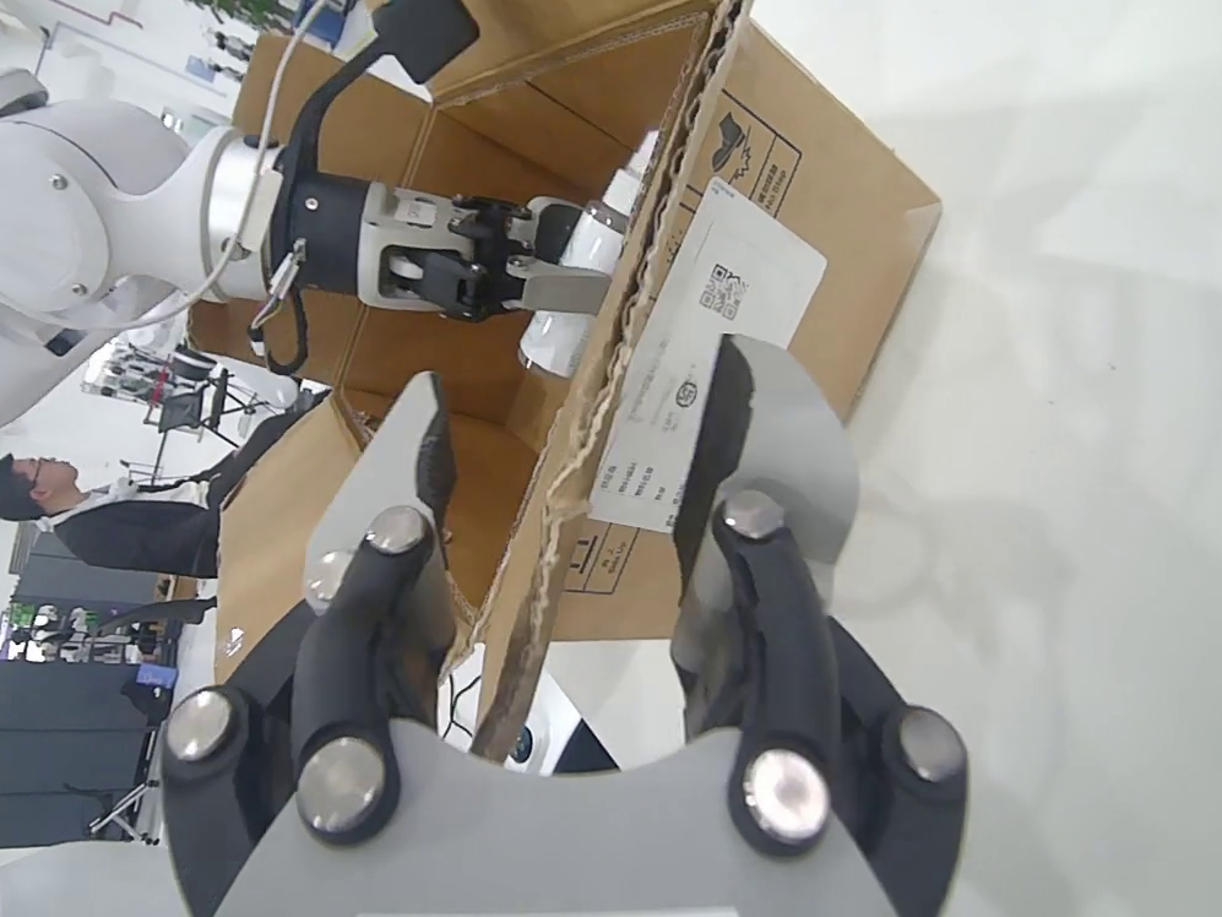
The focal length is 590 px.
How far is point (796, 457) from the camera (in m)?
0.094
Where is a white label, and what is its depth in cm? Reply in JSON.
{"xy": [749, 276], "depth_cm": 20.0}
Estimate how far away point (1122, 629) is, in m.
0.183
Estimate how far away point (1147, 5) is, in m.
0.220
